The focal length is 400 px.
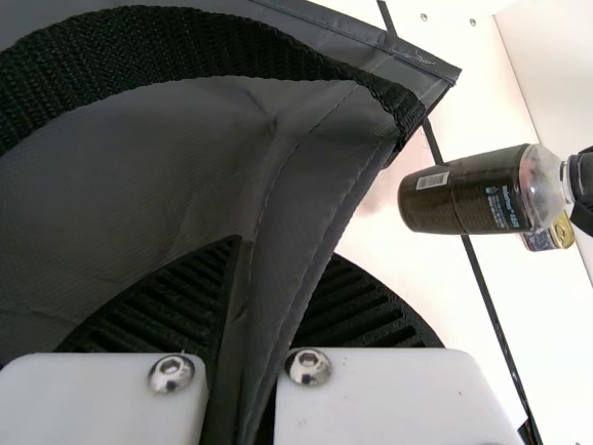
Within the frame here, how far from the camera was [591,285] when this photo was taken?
68.7cm

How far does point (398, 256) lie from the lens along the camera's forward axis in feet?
1.51

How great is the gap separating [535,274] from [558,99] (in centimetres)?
30.4

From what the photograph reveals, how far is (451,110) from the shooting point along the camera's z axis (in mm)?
580

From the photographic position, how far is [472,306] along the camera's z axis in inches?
20.07

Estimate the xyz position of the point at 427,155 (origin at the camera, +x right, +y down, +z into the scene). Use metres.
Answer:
(0.172, -0.089, 0.526)

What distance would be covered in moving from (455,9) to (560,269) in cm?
45.5

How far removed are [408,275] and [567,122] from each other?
44.6 cm

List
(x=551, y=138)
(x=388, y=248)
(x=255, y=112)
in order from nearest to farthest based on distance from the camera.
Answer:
(x=255, y=112) → (x=388, y=248) → (x=551, y=138)

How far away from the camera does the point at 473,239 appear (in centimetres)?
54.1

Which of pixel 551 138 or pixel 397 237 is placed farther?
pixel 551 138

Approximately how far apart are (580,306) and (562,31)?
44.9 cm

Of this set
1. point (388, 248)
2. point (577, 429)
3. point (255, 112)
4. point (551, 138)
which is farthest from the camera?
point (551, 138)

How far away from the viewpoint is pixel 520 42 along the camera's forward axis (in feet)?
2.29

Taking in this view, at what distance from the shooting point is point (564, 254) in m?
0.66

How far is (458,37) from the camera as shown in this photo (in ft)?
2.07

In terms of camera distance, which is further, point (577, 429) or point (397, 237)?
point (577, 429)

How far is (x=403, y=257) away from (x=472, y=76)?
0.36 m

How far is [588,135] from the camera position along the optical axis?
0.65m

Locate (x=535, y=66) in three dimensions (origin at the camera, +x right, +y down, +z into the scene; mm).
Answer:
(415, -272, 687)

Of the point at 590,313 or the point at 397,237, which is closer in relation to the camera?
the point at 397,237

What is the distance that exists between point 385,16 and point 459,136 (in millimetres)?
198

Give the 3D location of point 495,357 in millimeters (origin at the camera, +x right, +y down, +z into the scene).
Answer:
(252, 171, 512)
